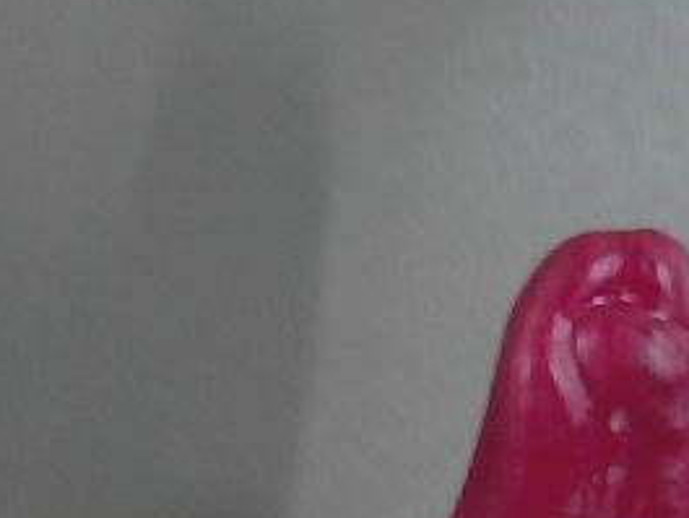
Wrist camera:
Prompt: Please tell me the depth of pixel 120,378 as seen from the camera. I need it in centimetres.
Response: 23.4

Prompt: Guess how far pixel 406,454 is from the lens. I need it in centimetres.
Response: 24.1

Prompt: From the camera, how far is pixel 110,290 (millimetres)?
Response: 237

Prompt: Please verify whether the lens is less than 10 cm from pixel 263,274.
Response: No.

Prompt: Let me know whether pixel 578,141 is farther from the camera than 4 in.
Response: Yes.

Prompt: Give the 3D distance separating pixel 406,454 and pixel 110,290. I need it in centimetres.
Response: 6.7

